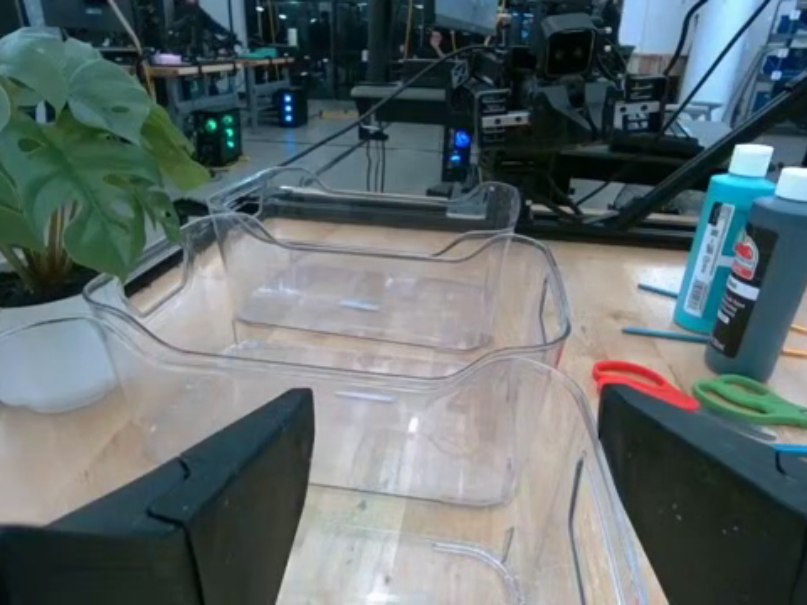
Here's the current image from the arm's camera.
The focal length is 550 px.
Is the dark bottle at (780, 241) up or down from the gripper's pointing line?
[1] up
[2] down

2

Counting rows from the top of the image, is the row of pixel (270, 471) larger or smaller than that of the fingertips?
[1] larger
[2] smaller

1

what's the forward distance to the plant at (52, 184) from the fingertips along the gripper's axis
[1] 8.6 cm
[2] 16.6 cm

2

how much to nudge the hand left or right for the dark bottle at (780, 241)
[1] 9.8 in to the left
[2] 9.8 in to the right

2

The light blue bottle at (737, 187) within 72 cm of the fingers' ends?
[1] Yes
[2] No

1

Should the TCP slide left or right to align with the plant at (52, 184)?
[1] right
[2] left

2

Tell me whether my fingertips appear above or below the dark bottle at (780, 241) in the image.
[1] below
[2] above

1

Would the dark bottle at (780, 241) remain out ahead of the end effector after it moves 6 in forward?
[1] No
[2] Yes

2

